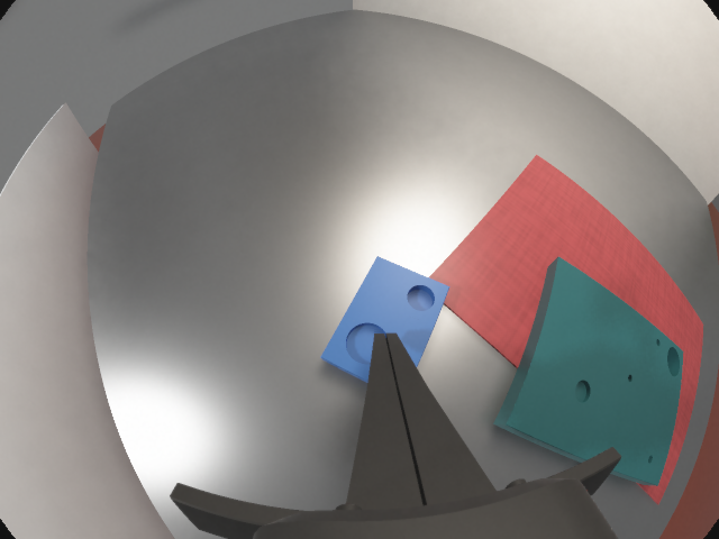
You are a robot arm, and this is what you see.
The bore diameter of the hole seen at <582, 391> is 1.7 cm.
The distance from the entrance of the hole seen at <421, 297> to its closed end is 0.8 cm.
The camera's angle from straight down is 28 deg.
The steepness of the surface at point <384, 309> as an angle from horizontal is 0 deg.
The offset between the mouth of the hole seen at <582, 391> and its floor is 0.5 cm.
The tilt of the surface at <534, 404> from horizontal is 0 deg.
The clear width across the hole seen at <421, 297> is 1.9 cm.
